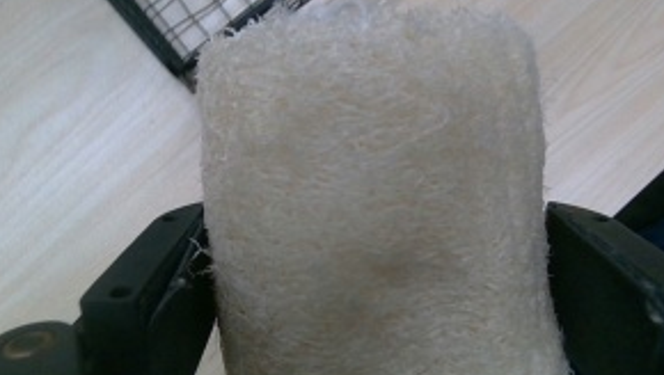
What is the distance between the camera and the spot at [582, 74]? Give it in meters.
About 0.283m.
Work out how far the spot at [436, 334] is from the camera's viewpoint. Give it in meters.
Estimated at 0.073m.
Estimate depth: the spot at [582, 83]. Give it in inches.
It's roughly 11.2in from the lens.
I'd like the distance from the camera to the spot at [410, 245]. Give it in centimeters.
Roughly 7.2cm.
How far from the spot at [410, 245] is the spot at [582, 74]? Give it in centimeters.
I'd say 25.9cm.
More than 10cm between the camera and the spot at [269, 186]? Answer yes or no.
no
